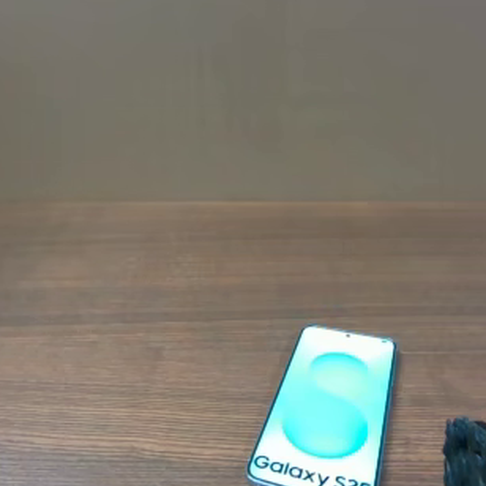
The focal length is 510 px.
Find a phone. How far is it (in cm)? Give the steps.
Pixel: (319, 447)
Edge pixels: (271, 409), (386, 430)
Size in the image = √((386 − 271)² + (430 − 409)²) = 117 px
Real size ≈ 7.0 cm
Depth = focal length × real size ÷ size in the image = 510 × 7.0 ÷ 117 = 30.5 cm
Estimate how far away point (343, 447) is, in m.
0.296
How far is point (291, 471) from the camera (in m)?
0.283
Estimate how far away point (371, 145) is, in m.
0.593
